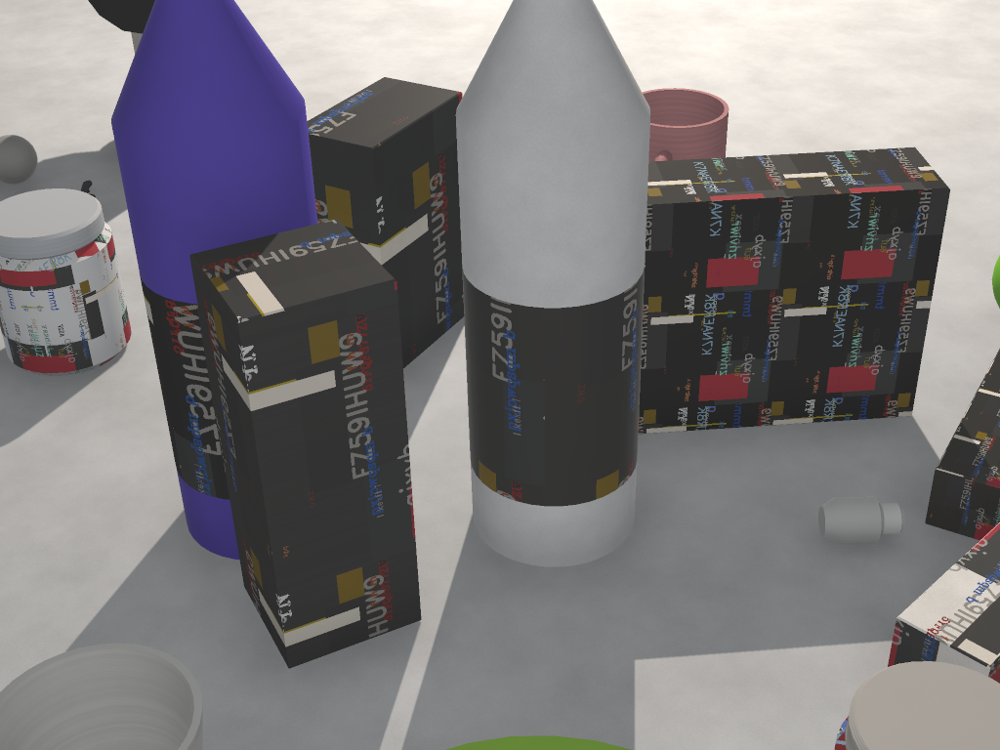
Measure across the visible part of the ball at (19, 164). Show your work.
Actual size ~ 3.7 cm
Endpoints: (19, 136), (19, 183)
Size in pixels = 183 - 136 = 47 px
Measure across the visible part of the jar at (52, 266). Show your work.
Actual size ~ 11.8 cm
Endpoints: (38, 190), (74, 373)
Size in pixels = sqrt((74 - 38)**2 + (373 - 190)**2) = 187 px
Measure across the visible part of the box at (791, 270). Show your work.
Actual size ~ 15.8 cm
Endpoints: (785, 155), (800, 423)
Size in pixels = sqrt((800 - 785)**2 + (423 - 155)**2) = 268 px
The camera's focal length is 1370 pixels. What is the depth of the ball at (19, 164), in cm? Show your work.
Distance = focal length * actual size / size in pixels = 1370 * 3.7 / 47 = 107.9 cm
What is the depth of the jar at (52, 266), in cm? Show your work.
Distance = focal length * actual size / size in pixels = 1370 * 11.8 / 187 = 86.4 cm
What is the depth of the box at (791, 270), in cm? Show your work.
Distance = focal length * actual size / size in pixels = 1370 * 15.8 / 268 = 80.8 cm
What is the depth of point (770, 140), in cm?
116.2
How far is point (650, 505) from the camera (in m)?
0.750
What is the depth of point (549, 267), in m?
0.613
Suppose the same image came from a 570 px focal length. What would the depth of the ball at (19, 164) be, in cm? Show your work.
Distance = focal length * actual size / size in pixels = 570 * 3.7 / 47 = 44.9 cm
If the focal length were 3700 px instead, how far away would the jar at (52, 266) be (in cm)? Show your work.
Distance = focal length * actual size / size in pixels = 3700 * 11.8 / 187 = 233.5 cm
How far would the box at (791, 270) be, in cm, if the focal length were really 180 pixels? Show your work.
Distance = focal length * actual size / size in pixels = 180 * 15.8 / 268 = 10.6 cm
